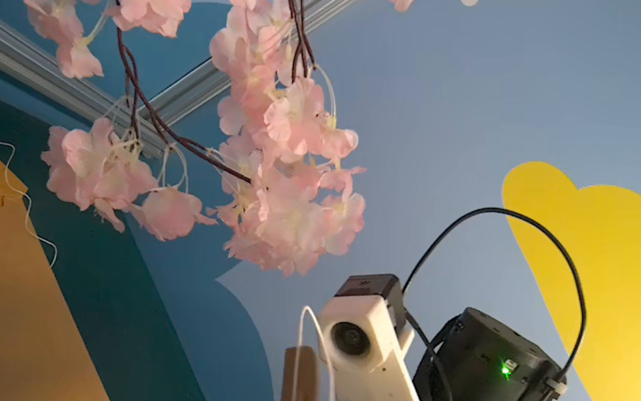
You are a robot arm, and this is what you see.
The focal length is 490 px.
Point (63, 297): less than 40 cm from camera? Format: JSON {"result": false}
